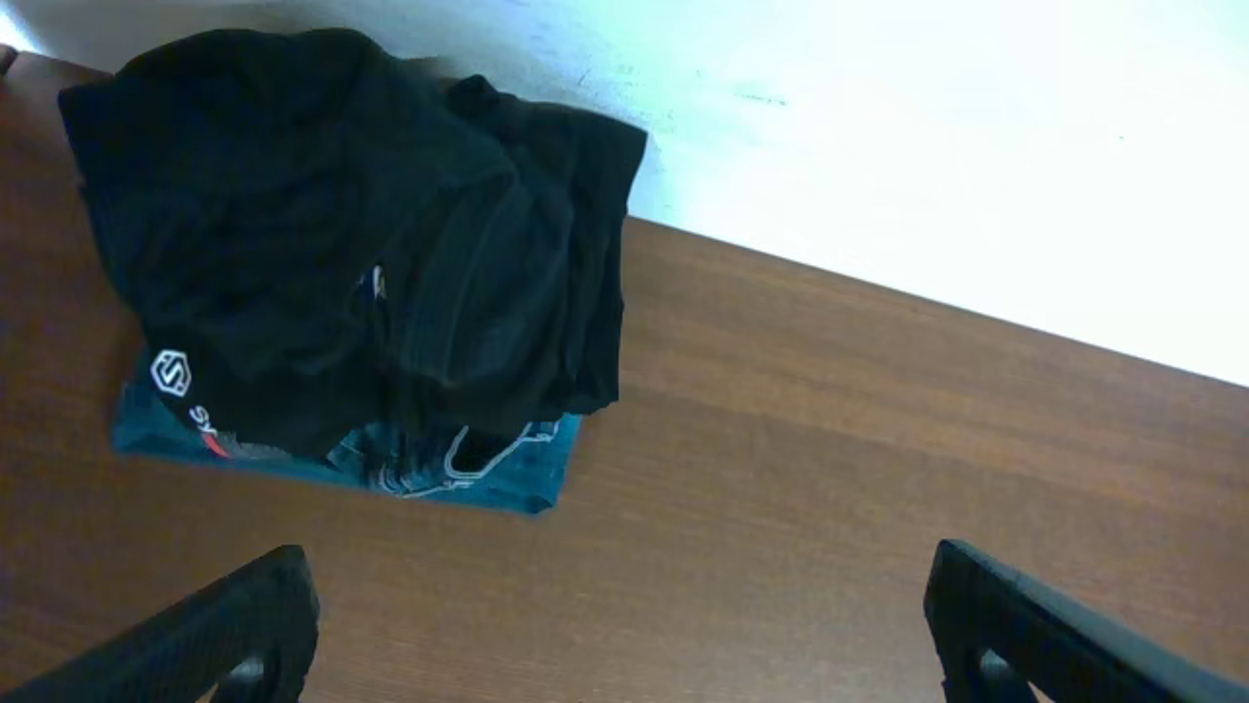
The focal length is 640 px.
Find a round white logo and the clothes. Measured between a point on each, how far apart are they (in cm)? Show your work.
Round white logo: at (172, 372), depth ≈ 31.3 cm
Clothes: at (276, 196), depth ≈ 28.5 cm
Offset across the image ≈ 10.5 cm
Depth offset = 31.3 - 28.5 = 2.8 cm
Distance = √(offset across the image² + depth offset²) = √(10.5² + 2.8²) = 10.9 cm
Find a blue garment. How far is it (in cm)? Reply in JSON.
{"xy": [471, 469], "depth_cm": 36.3}
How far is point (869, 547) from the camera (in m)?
0.507
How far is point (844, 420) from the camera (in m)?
0.538
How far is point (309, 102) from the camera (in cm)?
29.4
